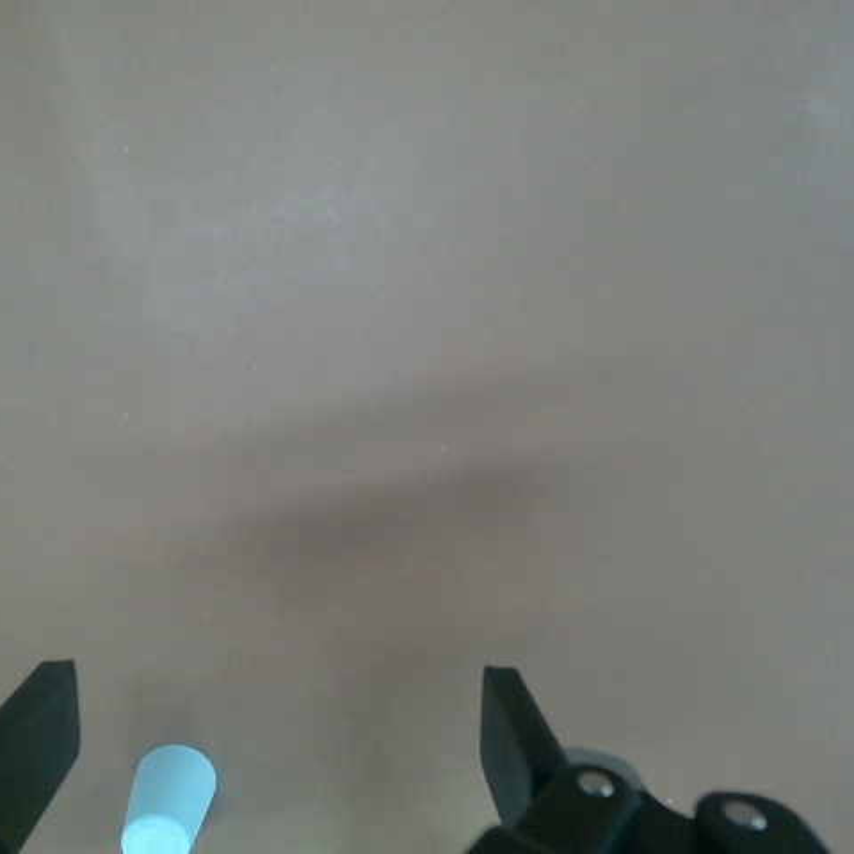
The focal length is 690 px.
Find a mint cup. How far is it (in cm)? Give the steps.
Location: (175, 781)
Endpoints: (132, 793), (206, 812)
Size in pixels = sqrt((206 - 132)**2 + (812 - 793)**2) = 76 px
Physical size ~ 6.6 cm
Depth = focal length * physical size / size in pixels = 690 * 6.6 / 76 = 59.9 cm
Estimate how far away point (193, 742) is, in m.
0.64
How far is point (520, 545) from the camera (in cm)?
60.4
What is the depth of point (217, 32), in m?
0.53
